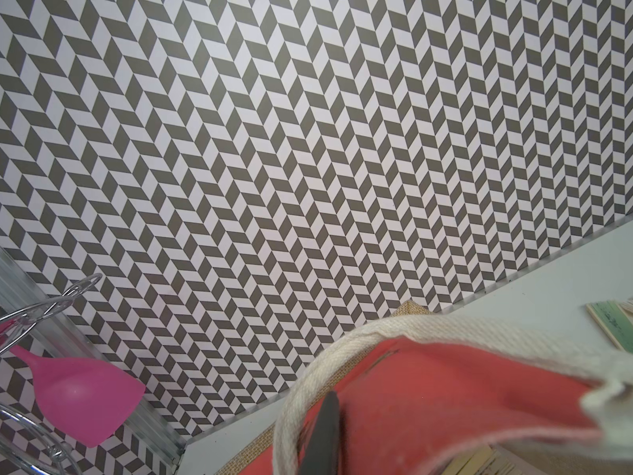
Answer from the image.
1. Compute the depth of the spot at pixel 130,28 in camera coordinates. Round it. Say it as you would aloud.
Thirty-five centimetres.
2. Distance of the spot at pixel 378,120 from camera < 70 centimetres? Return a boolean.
True
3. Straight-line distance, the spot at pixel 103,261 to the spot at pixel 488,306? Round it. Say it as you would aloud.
Sixty-five centimetres.
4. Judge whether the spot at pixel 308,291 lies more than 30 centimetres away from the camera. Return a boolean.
True
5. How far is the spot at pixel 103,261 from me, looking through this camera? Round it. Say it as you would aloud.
Forty-one centimetres.
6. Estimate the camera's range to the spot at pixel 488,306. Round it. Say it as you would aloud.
Forty-seven centimetres.
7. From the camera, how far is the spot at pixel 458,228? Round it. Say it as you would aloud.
Forty-eight centimetres.
